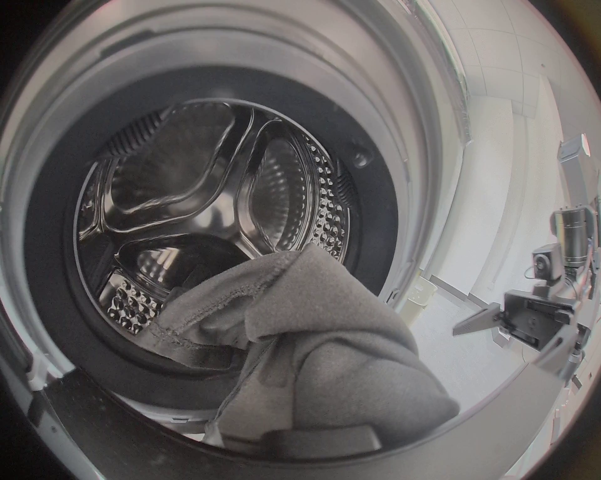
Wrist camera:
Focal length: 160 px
Going by depth from the camera, is the surface at column 428, row 276 the nearer one relative to the surface at column 372, row 279? Return a boolean. Answer: false
need distance the drum at pixel column 207, row 187 to the surface at column 355, row 173
Use a full sentence. Answer: The distance of the drum at pixel column 207, row 187 from the surface at column 355, row 173 is about 28.0 cm.
Of the surface at column 230, row 219 and the surface at column 346, row 98, which has the smaller depth? Use a full sentence. Answer: For the surface at column 230, row 219 versus the surface at column 346, row 98, closer to the camera is the surface at column 346, row 98.
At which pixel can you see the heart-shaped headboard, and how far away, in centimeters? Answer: This photo doesn't show any heart-shaped headboard.
